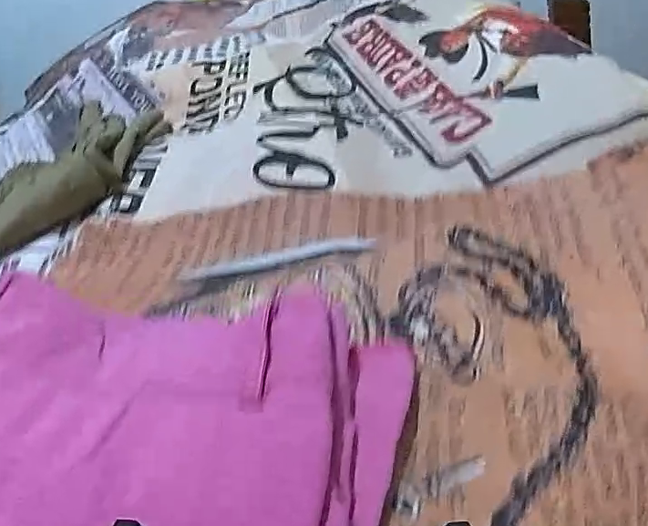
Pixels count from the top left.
Seen from the camera, the pink pants seen at (124, 449) lies at a depth of 0.17 metres.
In the real scene, the surface at (517, 300) and the pink pants seen at (124, 449) are separated by 0.19 metres, point to point.
The camera's distance to the surface at (24, 252) is greater than its distance to the surface at (608, 169) by 0.09 metres.
